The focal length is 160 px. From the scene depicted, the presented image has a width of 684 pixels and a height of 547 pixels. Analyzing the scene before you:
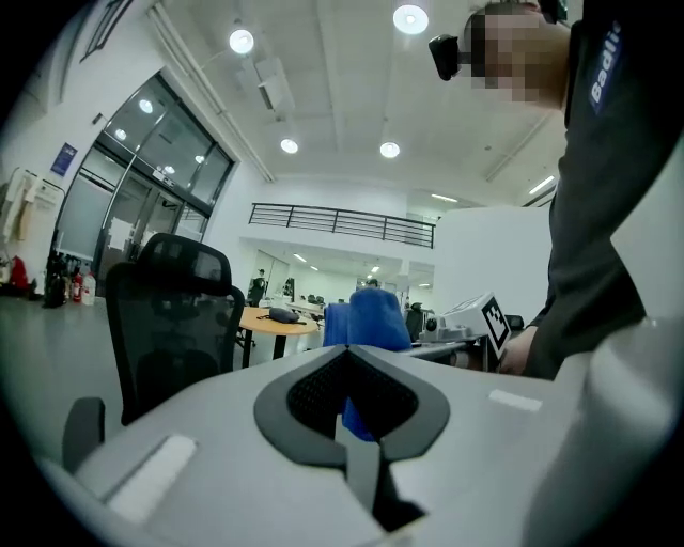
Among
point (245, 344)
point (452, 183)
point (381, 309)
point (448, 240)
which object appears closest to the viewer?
point (381, 309)

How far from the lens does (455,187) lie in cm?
439.2

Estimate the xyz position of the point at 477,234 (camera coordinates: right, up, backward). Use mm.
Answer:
(2540, 659, -2565)

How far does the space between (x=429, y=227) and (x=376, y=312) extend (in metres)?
5.070

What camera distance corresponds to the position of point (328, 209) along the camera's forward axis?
4.551 m

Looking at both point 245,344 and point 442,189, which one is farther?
point 442,189

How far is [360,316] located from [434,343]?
0.352 ft

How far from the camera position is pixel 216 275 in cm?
49.0

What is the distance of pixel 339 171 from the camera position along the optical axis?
187.73 inches

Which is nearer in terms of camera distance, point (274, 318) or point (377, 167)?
point (274, 318)

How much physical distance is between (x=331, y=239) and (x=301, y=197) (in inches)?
72.52

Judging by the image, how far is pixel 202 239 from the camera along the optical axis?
3365 millimetres

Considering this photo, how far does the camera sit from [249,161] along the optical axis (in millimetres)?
4049

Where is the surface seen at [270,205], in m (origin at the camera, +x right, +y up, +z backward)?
(-2.401, 2.044, -4.755)

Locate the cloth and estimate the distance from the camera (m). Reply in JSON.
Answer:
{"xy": [368, 317], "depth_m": 0.139}

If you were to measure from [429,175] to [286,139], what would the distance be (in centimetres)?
432.1

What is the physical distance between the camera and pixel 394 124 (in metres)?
3.171

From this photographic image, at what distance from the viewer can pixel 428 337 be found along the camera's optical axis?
190 mm
